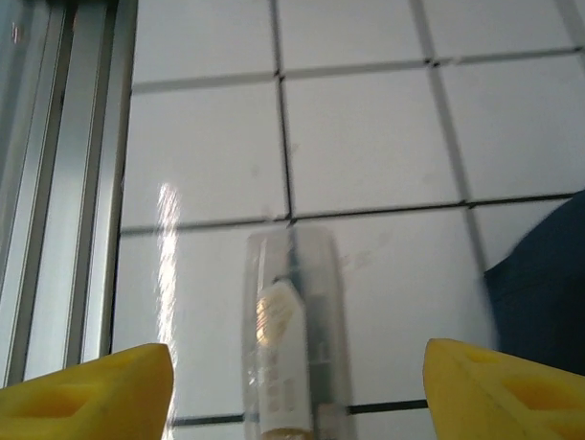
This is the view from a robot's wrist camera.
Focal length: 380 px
Going straight from the case at (292, 342) to the spot at pixel (152, 248) covers 3.7 inches.
From the viewpoint of this photo, the case at (292, 342) is 7.1 inches away.
The distance from the spot at pixel (512, 150) to the spot at pixel (163, 173) is 8.3 inches.
The camera's distance to the spot at pixel (152, 248) comes out to 8.3 inches.
The camera is separated from the spot at pixel (352, 113) by 9.3 inches.
The estimated depth of the spot at pixel (282, 184) from the camera is 8.7 inches.
The camera's distance to the spot at pixel (163, 173) comes out to 8.9 inches.
The spot at pixel (227, 293) appears at a camera distance of 7.9 inches.
